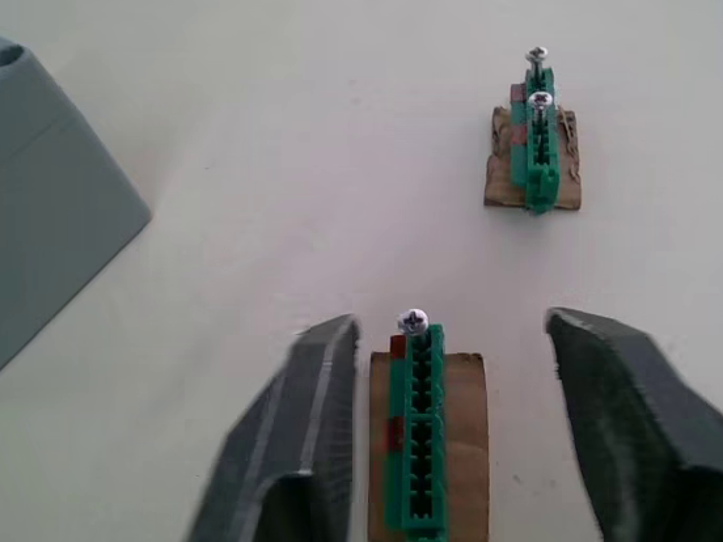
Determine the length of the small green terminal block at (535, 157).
That's around 4.9 cm.
